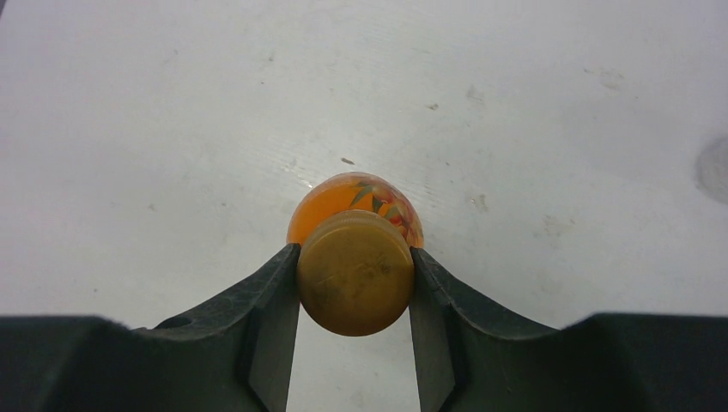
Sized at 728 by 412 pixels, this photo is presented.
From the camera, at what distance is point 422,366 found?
0.111 m

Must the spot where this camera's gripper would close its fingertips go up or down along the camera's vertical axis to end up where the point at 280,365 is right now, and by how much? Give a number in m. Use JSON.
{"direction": "down", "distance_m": 0.027}

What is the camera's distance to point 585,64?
33.1 centimetres

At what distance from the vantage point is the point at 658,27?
328 millimetres

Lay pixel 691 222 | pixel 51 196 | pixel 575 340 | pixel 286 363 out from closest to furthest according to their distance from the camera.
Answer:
pixel 575 340 → pixel 286 363 → pixel 691 222 → pixel 51 196

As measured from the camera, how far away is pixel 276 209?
0.347 meters

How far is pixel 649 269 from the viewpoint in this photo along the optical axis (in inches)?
12.58

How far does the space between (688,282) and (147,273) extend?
1.602 feet

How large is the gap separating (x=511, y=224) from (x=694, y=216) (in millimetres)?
156

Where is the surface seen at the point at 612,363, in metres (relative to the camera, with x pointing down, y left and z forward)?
(0.015, -0.023, 0.034)

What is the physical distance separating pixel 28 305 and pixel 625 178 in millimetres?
574

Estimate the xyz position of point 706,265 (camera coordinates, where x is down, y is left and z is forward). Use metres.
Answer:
(0.052, -0.296, 0.316)

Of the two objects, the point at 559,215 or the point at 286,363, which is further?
the point at 559,215

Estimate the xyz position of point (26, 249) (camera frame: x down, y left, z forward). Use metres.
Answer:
(0.043, 0.332, 0.364)

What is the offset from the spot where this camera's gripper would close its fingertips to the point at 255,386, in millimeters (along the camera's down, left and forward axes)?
(21, 20, -69)

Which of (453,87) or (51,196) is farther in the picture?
(51,196)

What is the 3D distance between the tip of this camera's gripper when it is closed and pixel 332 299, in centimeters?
3.1

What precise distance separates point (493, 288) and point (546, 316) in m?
0.051

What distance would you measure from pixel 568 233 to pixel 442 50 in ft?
0.655

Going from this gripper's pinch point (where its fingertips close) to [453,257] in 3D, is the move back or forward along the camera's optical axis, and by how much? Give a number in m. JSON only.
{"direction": "forward", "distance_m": 0.184}

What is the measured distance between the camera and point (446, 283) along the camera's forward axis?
101 mm

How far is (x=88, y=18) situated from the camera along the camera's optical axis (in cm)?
36.9

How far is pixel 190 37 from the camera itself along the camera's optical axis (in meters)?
0.360

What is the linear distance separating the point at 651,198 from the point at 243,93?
38.1 centimetres

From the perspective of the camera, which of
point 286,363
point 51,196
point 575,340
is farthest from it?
point 51,196

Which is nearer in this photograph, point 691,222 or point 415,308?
point 415,308

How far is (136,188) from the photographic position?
0.358 metres
